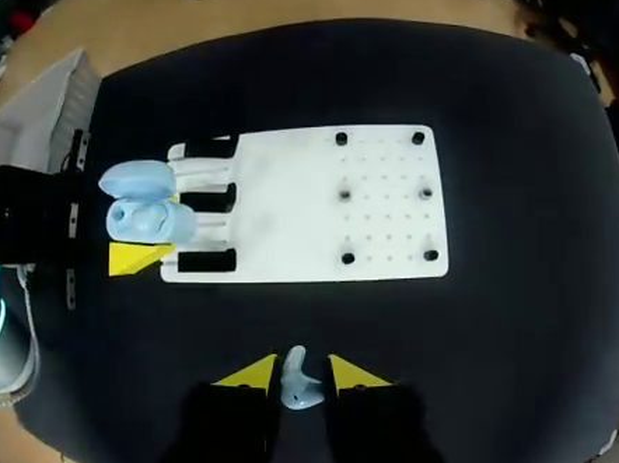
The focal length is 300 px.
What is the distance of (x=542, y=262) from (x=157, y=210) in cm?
36.4

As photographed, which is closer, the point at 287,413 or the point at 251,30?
the point at 287,413

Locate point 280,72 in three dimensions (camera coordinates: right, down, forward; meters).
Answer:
(-0.035, -0.195, 0.323)

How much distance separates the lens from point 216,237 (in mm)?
293

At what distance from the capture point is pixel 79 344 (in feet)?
0.978

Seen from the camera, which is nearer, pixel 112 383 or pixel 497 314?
pixel 497 314

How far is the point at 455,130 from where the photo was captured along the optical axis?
0.291 meters

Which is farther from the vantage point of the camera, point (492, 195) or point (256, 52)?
point (256, 52)

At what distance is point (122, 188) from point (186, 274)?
181mm

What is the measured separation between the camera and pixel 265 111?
315 mm

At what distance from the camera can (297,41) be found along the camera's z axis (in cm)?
33.0

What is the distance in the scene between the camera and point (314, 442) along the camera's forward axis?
25.8cm

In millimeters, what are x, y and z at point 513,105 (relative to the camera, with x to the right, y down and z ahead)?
(258, -167, 289)

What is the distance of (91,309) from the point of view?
0.303 m

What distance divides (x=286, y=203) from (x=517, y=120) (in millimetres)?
303

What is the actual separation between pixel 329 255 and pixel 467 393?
8.32 inches

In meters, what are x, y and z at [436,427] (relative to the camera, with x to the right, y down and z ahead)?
(0.136, 0.208, 0.245)

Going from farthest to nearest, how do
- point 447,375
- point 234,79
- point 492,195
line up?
1. point 234,79
2. point 492,195
3. point 447,375

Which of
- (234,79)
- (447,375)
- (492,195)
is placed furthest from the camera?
(234,79)

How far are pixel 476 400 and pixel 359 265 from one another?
20.3cm

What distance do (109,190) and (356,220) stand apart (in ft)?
0.701

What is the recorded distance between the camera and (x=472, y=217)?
0.275 m

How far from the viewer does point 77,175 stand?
167 millimetres
